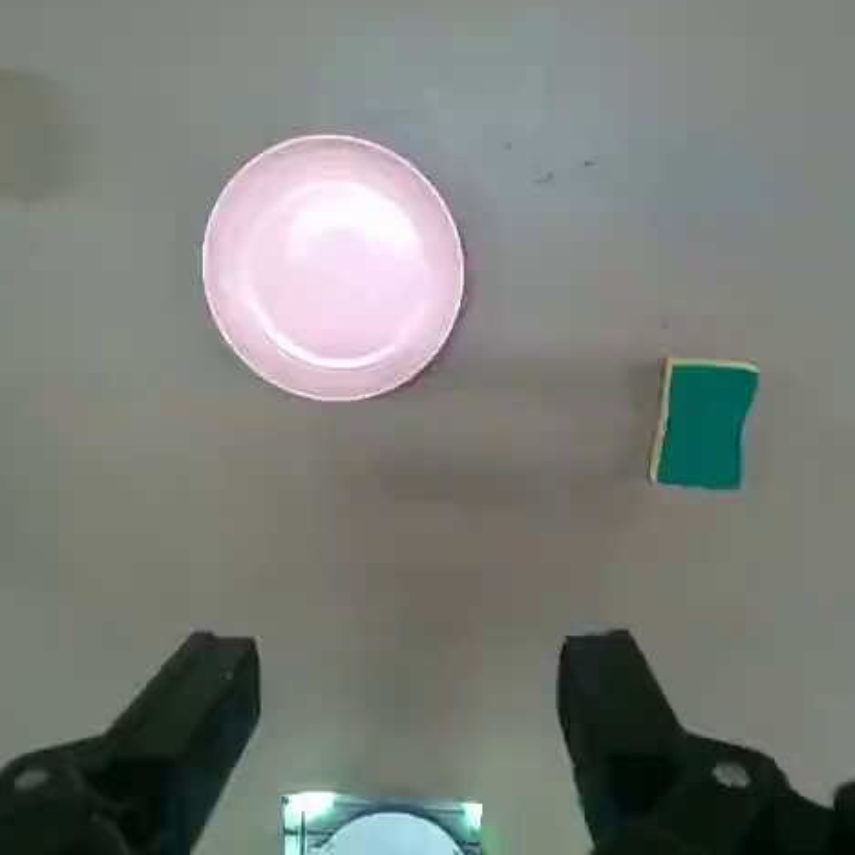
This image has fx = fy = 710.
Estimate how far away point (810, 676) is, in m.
0.648
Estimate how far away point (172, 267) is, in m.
0.559
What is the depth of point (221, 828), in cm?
70.9
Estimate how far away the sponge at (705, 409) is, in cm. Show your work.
Physical span ≈ 10.2 cm
Opposite edges: (694, 486), (713, 361)
Span in pixels = √((713 − 694)² + (486 − 361)²) = 126 px
Depth = focal length × physical span / span in pixels = 710 × 10.2 / 126 = 57.5 cm
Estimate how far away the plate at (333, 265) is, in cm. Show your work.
Physical span ≈ 19.9 cm
Opposite edges: (333, 136), (333, 401)
Span in pixels = 401 − 136 = 265 px
Depth = focal length × physical span / span in pixels = 710 × 19.9 / 265 = 53.3 cm
